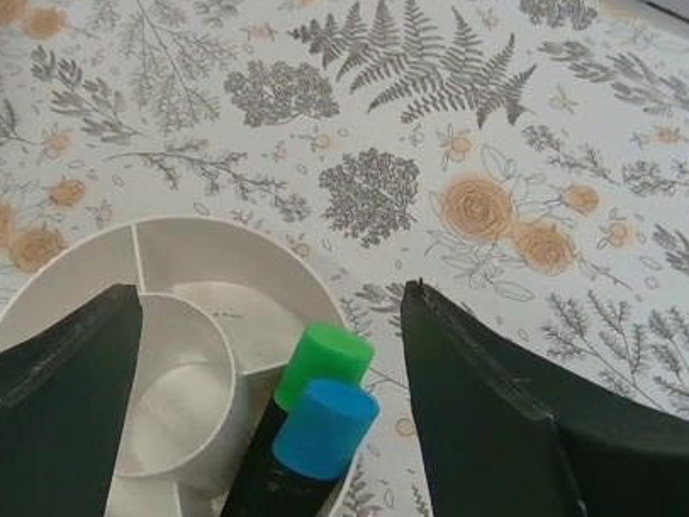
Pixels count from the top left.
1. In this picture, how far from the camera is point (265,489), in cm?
23.9 centimetres
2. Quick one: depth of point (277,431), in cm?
24.1 centimetres
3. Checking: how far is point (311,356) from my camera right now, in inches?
9.1 inches
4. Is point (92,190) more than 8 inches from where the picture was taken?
yes
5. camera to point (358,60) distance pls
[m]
0.422 metres
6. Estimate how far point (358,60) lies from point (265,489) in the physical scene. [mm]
280 millimetres
